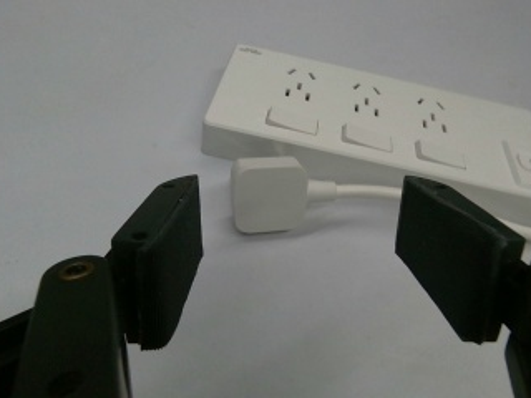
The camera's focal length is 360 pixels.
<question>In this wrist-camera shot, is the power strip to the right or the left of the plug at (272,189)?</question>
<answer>Right.</answer>
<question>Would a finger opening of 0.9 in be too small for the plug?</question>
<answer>Yes.</answer>
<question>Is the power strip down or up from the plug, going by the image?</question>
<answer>Up.</answer>
